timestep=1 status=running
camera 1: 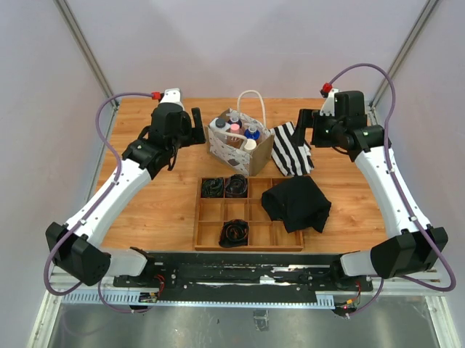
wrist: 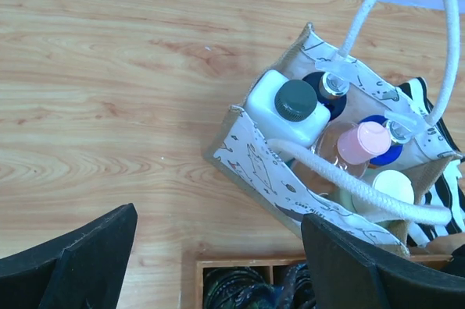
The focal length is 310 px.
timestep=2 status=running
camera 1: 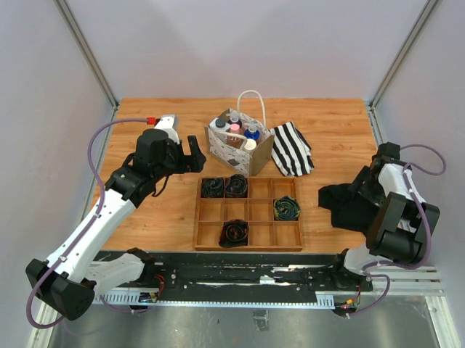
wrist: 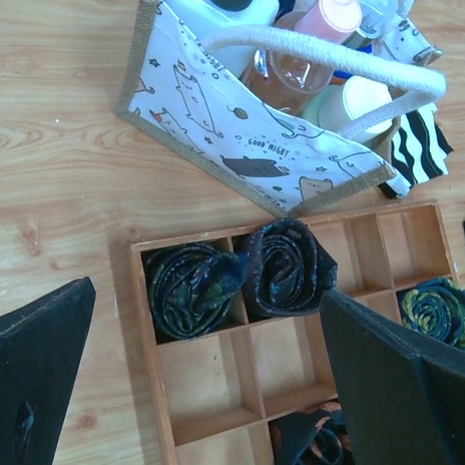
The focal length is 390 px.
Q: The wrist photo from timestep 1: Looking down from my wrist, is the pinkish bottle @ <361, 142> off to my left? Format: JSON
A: {"answer": false}
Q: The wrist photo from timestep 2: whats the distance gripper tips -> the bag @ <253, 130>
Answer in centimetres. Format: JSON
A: {"answer_cm": 18.3}
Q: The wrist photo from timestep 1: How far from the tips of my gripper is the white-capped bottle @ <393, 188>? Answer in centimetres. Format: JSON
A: {"answer_cm": 21.4}
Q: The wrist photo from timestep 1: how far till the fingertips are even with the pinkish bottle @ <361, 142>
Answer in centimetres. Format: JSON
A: {"answer_cm": 9.6}
